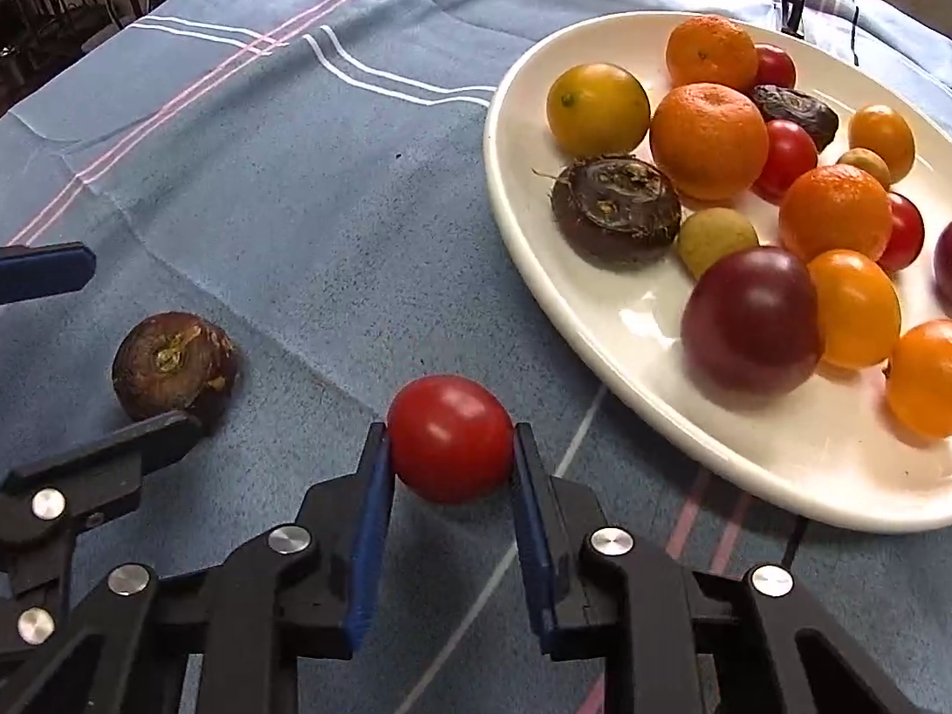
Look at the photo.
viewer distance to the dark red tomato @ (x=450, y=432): 4 inches
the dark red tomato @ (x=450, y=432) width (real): 1 inch
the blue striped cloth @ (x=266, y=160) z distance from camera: 9 inches
